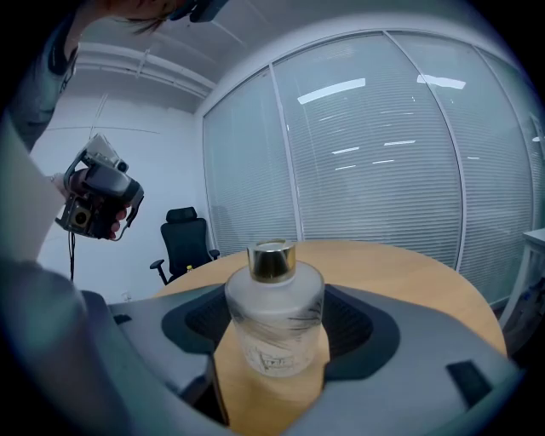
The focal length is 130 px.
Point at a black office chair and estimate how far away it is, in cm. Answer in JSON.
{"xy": [183, 235], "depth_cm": 124.1}
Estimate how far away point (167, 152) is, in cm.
119.4
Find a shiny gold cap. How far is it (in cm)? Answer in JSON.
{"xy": [272, 261], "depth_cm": 6.8}
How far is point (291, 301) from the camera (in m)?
0.062
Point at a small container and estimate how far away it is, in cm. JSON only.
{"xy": [274, 328], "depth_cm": 5.9}
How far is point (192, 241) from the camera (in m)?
1.281
